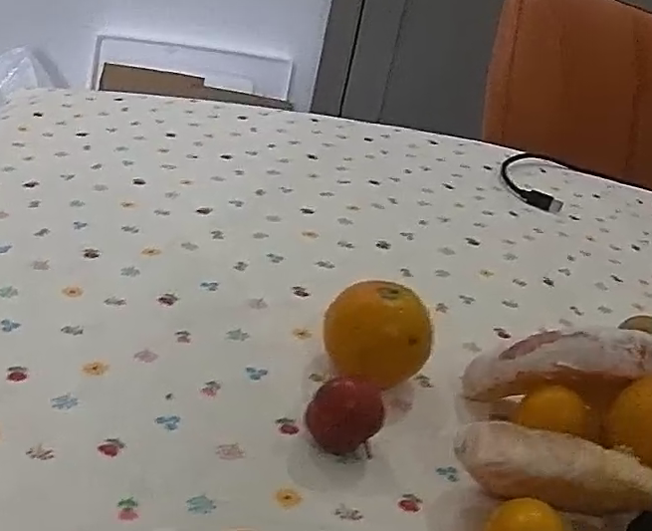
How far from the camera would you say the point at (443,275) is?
approx. 0.356 m
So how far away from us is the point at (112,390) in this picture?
approx. 0.227 m
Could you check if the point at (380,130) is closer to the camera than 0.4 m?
no
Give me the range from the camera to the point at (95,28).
approx. 1.640 m
